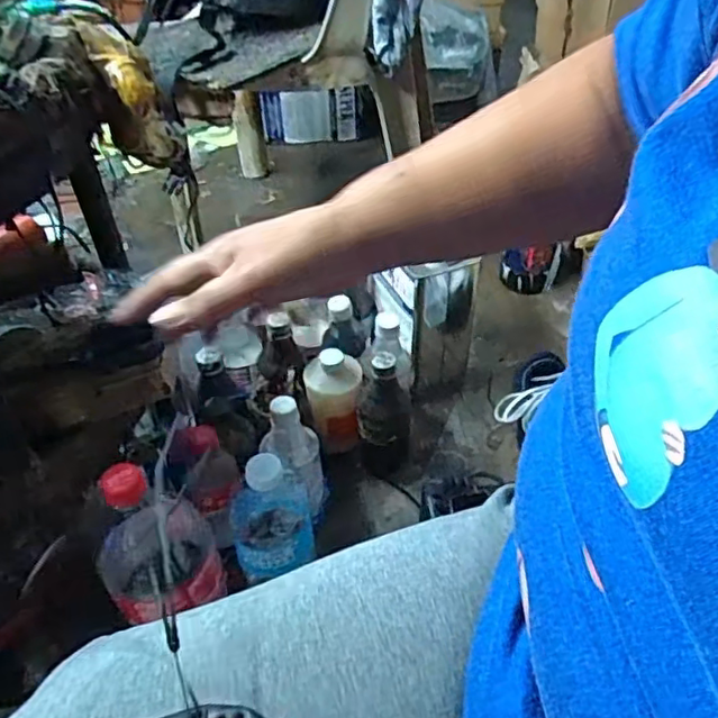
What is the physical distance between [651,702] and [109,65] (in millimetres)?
546

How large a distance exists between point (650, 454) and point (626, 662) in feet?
0.183

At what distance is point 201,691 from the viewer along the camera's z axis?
281 mm

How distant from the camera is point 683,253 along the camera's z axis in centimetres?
15.3

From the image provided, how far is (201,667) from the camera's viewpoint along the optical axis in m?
0.290

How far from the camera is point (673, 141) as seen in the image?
173 millimetres

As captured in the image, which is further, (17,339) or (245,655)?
(17,339)

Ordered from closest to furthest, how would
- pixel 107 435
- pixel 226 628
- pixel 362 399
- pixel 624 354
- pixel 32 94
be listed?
pixel 624 354 < pixel 226 628 < pixel 32 94 < pixel 107 435 < pixel 362 399

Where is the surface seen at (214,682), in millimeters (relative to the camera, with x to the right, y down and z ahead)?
(-57, 132, 283)

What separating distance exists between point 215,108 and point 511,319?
56.0cm

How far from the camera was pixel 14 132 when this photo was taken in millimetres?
445

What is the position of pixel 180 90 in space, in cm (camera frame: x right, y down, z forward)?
(-21.9, -34.1, 86.4)

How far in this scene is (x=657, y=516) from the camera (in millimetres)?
145

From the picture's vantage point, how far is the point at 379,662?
0.281 metres

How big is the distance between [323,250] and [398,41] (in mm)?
726

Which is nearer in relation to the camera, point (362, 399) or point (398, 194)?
point (398, 194)

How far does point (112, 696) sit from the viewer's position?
0.282 metres

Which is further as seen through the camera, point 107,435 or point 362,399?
point 362,399

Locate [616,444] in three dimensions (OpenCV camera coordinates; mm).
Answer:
(65, 21, 162)

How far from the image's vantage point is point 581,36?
39.87 inches

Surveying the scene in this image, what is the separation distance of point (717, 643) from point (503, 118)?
0.990ft

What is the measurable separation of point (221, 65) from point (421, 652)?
2.691 feet

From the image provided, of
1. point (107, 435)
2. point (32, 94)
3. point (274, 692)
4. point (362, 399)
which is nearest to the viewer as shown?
point (274, 692)
